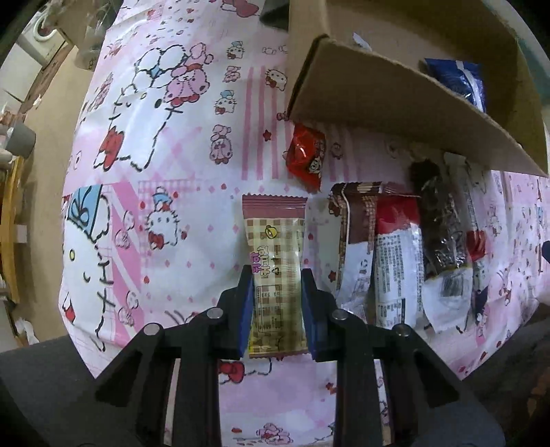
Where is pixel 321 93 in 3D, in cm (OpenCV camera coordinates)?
(2.2, -6.2, 8.9)

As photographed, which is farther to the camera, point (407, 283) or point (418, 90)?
point (407, 283)

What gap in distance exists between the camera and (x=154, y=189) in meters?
0.119

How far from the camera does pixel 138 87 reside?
5.06 inches

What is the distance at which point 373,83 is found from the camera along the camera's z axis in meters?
0.067

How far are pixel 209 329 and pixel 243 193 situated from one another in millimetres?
81

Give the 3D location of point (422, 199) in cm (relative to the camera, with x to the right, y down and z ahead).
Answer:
(10.9, -1.5, 13.0)

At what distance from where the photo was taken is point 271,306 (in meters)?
0.110

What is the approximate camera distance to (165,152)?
0.122 meters

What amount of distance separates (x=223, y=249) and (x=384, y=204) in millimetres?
99

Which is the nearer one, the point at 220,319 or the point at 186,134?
the point at 220,319

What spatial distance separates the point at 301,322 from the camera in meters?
0.110

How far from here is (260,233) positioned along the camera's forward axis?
4.49 inches

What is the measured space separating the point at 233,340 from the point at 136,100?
18.6cm

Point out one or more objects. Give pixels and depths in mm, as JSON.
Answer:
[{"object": "cardboard box", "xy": [378, 100], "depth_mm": 83}, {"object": "pink cartoon bedsheet", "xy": [179, 165], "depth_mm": 122}, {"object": "checkered snack bar", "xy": [275, 265], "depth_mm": 113}]

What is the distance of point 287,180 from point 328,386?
0.147 meters

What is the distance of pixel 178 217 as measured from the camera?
0.121 meters
